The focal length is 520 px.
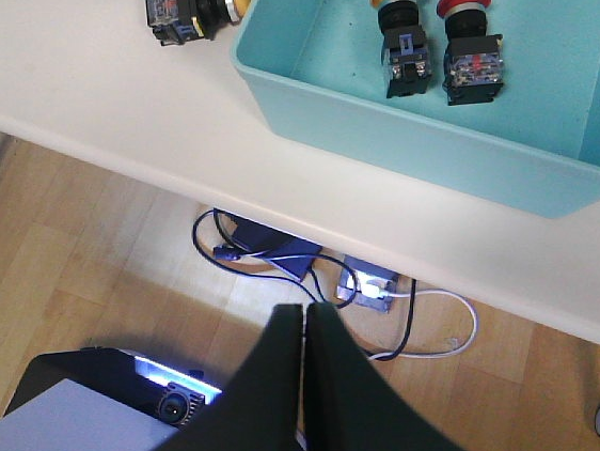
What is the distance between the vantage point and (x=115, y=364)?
3.201ft

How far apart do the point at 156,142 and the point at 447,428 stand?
858 mm

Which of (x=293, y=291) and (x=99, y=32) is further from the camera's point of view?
(x=293, y=291)

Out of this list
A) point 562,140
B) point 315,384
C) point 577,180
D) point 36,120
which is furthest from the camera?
point 36,120

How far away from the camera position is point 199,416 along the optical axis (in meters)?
0.072

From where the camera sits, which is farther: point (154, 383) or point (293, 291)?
point (293, 291)

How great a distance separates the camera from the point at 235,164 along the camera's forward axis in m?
0.396

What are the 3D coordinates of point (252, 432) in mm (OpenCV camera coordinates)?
(-6, 26, 67)

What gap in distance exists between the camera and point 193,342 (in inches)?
42.14

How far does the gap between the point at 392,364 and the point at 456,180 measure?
0.766 m

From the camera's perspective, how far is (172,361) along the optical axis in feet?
3.487

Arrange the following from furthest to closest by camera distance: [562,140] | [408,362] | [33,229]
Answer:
1. [33,229]
2. [408,362]
3. [562,140]

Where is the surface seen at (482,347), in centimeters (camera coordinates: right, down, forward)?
(36.0, 24.2, 105.0)

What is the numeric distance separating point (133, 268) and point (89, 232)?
13.4cm

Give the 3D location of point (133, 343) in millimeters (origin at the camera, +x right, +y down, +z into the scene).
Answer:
(-336, 238, 1077)

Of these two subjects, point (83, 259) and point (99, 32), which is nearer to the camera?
point (99, 32)

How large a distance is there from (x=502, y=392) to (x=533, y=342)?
116 millimetres

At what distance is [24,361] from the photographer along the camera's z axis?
3.546 feet

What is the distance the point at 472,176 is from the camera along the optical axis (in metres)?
0.343

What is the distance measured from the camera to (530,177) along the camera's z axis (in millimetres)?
312

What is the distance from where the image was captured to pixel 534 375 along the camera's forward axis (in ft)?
3.376

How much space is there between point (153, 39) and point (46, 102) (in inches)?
3.84

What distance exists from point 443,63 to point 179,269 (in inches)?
32.69
